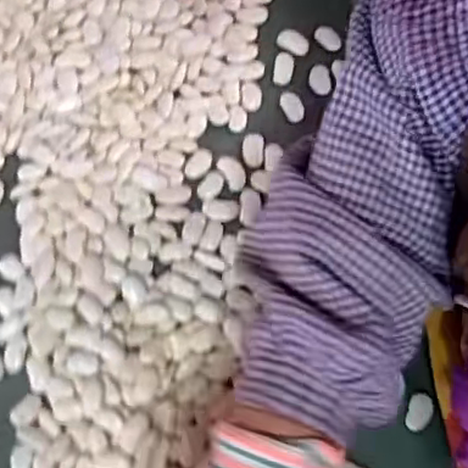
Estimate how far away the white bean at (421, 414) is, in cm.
43.1
